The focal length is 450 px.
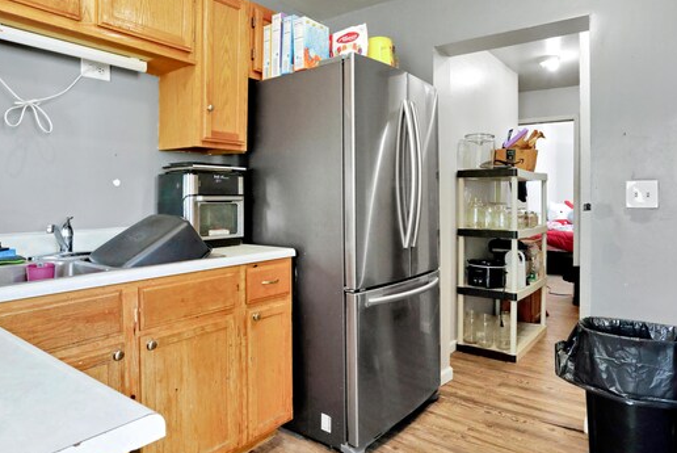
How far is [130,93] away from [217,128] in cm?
47

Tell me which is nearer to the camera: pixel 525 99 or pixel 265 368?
pixel 265 368

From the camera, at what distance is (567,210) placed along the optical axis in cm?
715

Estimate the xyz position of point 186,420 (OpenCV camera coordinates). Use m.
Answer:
(-0.59, 0.76, 1.80)

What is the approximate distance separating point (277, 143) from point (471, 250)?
209 centimetres

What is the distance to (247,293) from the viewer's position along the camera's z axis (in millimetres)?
2040

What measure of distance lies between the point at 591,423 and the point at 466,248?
182 cm

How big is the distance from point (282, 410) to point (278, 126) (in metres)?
1.42

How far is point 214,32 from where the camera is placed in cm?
225

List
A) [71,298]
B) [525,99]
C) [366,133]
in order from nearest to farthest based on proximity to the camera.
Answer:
[71,298]
[366,133]
[525,99]

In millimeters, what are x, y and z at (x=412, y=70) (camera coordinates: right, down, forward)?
(474, -997, 2865)

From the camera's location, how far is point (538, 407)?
2589 millimetres

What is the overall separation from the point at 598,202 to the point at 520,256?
1.34 m

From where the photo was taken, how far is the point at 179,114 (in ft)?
7.56

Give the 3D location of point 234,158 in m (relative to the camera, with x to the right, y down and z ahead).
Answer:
(-0.63, -0.41, 2.73)

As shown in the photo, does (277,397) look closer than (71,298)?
No

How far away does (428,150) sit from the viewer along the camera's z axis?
2570 mm

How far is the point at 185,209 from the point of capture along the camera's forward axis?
2232 mm

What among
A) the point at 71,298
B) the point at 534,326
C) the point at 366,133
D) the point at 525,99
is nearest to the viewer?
the point at 71,298

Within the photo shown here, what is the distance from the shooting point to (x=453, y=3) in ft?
8.79

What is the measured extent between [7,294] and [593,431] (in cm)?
231

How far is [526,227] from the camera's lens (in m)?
3.78
